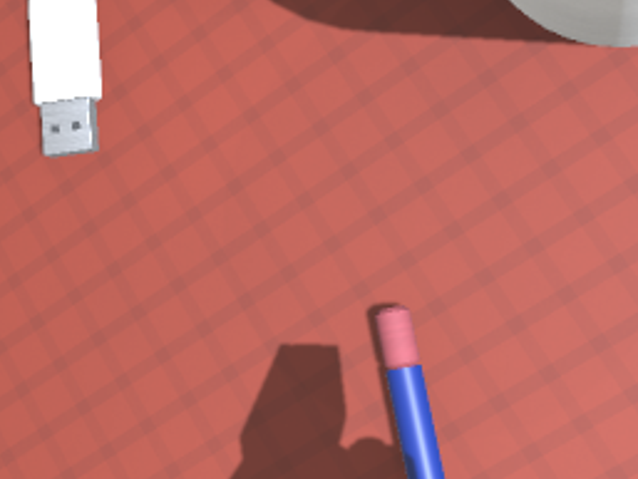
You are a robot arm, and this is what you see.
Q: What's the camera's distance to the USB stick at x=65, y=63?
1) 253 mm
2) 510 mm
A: 1
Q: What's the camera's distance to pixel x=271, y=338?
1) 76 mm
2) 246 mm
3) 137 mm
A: 2
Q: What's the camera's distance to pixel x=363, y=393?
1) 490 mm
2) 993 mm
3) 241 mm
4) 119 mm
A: 3
